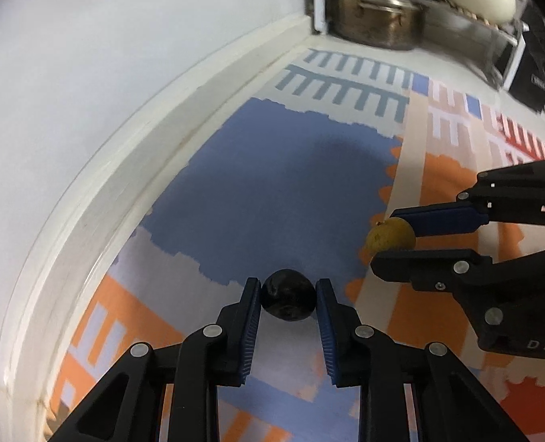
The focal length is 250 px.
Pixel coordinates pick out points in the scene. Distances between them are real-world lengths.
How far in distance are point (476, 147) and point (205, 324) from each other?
318 millimetres

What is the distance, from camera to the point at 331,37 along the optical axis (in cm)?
37.5

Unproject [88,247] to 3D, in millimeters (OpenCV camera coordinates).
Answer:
(-162, 22, 171)

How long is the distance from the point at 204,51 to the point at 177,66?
0.043 metres

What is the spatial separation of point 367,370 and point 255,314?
0.053 m

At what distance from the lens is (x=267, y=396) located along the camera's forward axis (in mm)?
121

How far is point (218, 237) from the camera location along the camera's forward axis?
0.179 meters

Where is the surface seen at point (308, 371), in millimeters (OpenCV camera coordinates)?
(20, 90, 127)

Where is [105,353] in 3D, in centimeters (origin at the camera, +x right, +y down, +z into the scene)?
(-13.3, 10.2, 13.8)

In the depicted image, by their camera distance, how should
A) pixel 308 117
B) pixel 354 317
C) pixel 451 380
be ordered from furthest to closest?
pixel 308 117 > pixel 354 317 > pixel 451 380

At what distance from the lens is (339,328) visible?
8.0 cm

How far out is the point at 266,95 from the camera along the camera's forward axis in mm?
265

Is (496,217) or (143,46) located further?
(143,46)

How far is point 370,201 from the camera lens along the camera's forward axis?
18.0 cm

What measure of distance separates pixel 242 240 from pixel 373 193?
0.109 metres

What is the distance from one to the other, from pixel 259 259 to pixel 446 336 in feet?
0.466

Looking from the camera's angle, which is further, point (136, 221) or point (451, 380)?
point (136, 221)

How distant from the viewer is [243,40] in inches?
10.35

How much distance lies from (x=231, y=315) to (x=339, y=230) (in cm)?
10.8

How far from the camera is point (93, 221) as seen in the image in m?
0.170

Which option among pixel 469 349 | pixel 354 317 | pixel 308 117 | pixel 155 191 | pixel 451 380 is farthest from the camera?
pixel 308 117

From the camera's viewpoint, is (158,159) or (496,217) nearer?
(496,217)

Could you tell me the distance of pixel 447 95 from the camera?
0.247 m
